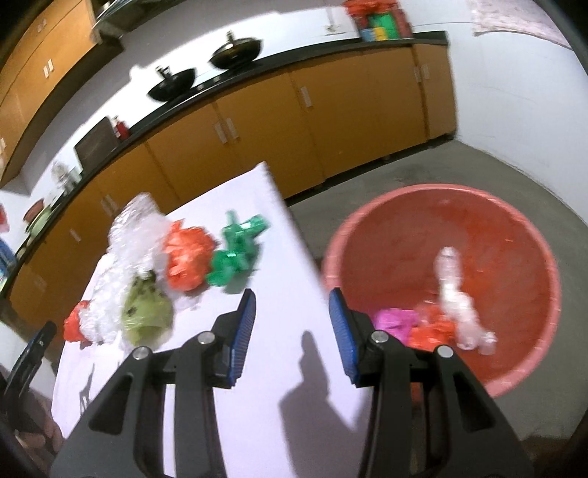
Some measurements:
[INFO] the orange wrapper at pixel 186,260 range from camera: 23.9 cm
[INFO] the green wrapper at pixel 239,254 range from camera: 24.0 cm
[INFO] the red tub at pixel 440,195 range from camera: 26.5 cm
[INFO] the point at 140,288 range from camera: 24.3 cm
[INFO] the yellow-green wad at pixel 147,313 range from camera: 21.1 cm
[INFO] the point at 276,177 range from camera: 114.0 cm
